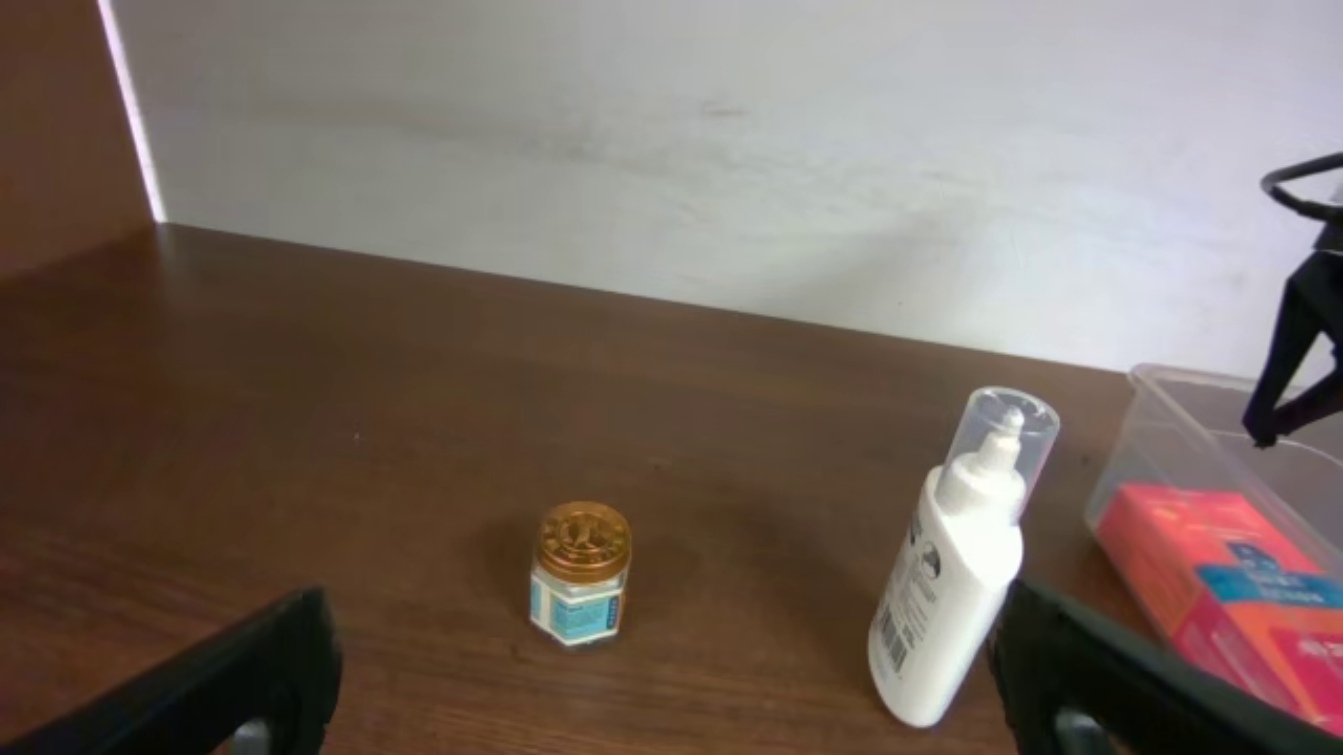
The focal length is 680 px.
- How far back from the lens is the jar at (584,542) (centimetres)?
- 27.6 centimetres
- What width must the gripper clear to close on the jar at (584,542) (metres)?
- 0.037 metres
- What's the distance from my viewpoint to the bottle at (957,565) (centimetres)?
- 23.1 centimetres
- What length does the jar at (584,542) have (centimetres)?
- 6.0 centimetres
